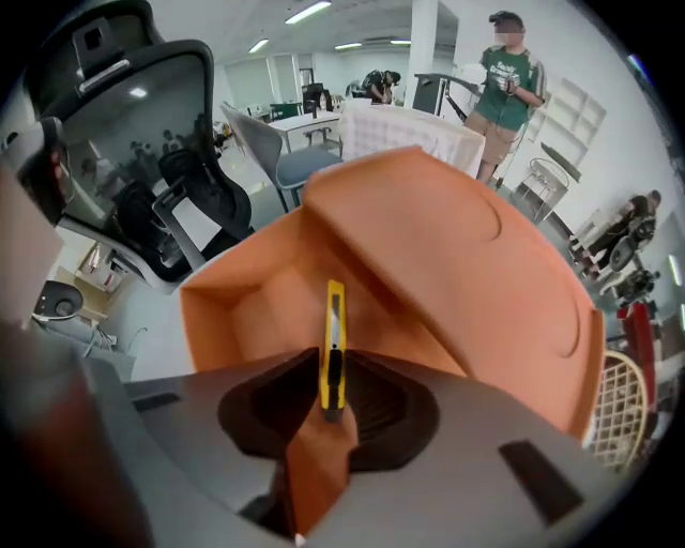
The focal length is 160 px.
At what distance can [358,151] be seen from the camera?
0.827 meters

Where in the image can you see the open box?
[460,269]

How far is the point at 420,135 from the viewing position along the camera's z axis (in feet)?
1.637
